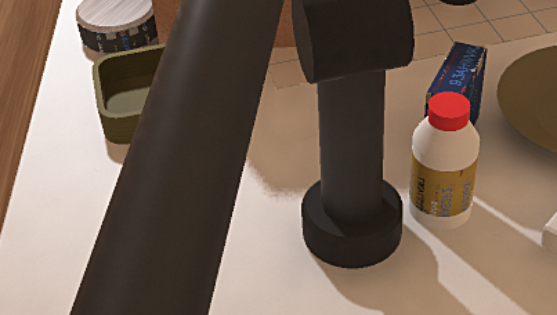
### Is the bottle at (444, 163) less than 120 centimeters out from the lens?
yes

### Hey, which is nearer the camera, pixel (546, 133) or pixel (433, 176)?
It's pixel (433, 176).

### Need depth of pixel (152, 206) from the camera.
30.0 centimeters.

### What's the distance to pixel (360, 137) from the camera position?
58.7 centimeters, roughly.

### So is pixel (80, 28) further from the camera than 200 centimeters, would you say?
no

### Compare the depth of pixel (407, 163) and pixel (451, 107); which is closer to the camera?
Pixel (451, 107) is closer.

